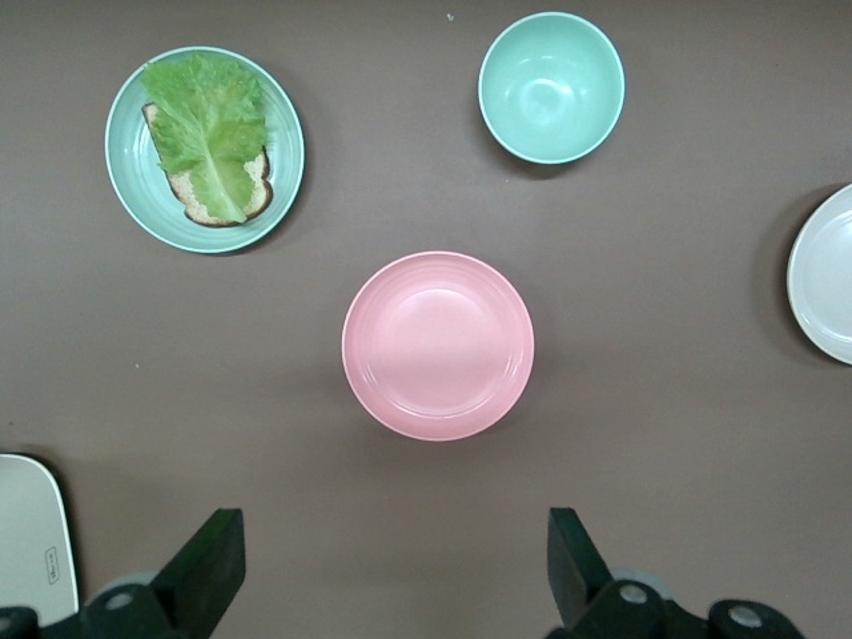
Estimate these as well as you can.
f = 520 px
**In the real world, how wide is the pink plate?
[A] 7.8 in
[B] 4.5 in**
[A]

